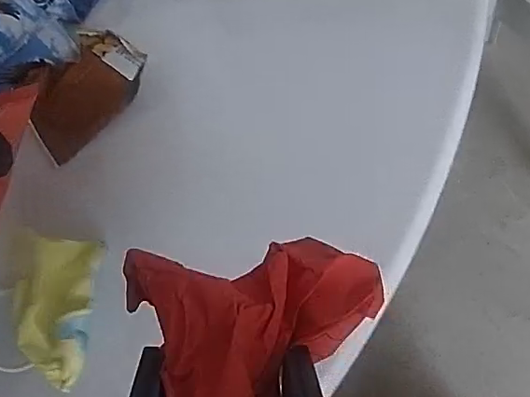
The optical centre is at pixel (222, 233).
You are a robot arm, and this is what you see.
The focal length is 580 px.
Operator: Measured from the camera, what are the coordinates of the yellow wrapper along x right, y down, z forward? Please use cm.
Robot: (-6.6, 3.3, 21.5)
